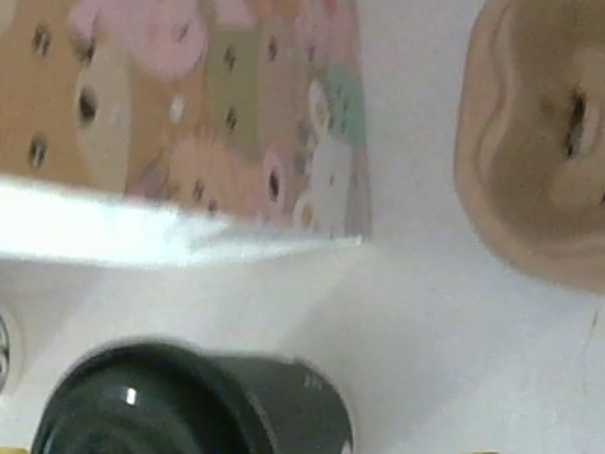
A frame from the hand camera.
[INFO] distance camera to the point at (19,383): 38.6 centimeters.
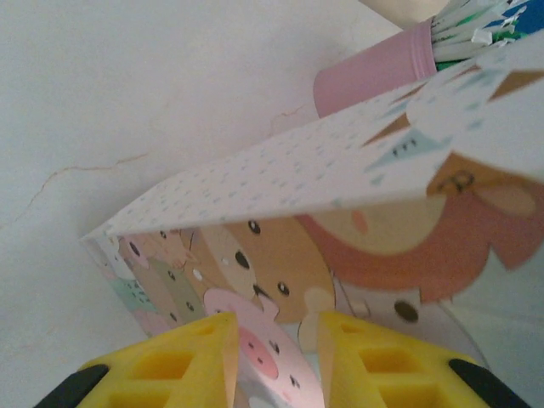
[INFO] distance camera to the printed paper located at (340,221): 7.5 centimeters.
